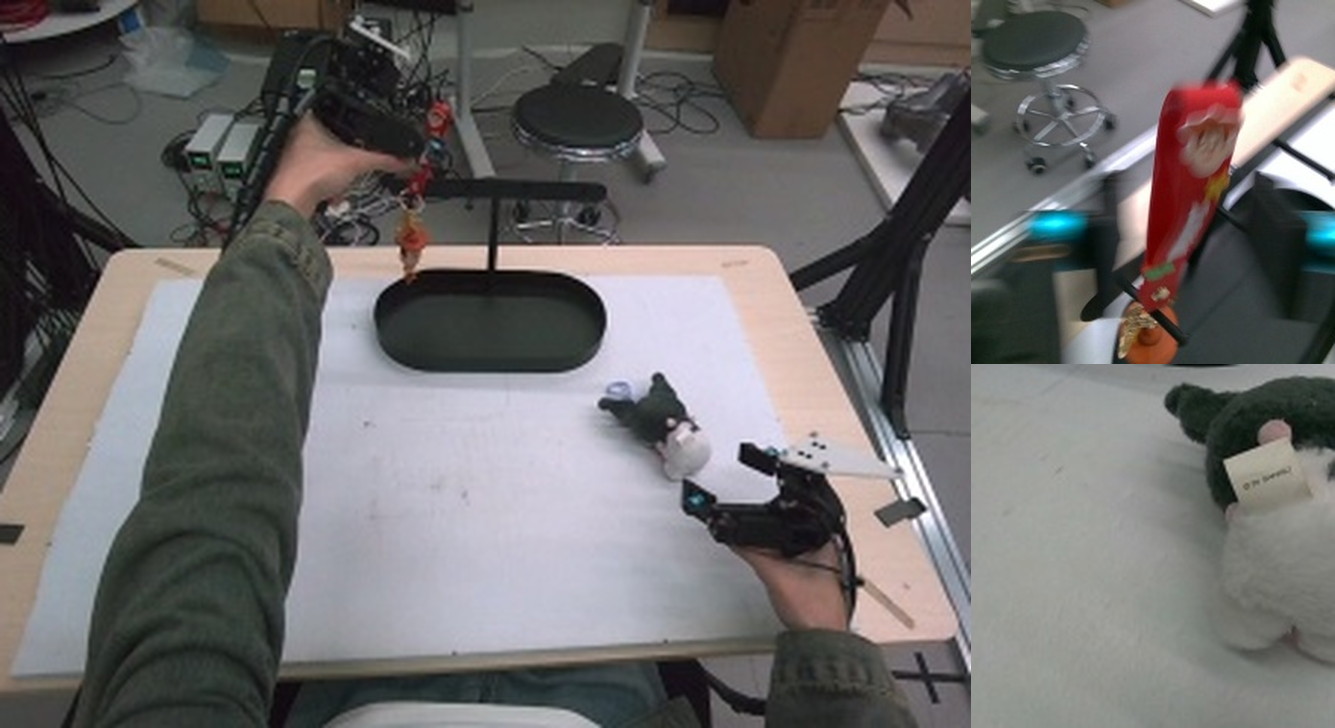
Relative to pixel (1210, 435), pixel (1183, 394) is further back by 30 millimeters.
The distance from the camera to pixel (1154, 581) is 192 millimeters.
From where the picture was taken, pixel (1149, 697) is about 161 millimeters away.
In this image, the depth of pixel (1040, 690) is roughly 169 millimeters.
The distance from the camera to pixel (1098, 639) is 179 millimeters.
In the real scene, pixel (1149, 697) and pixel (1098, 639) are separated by 29 millimeters, point to point.
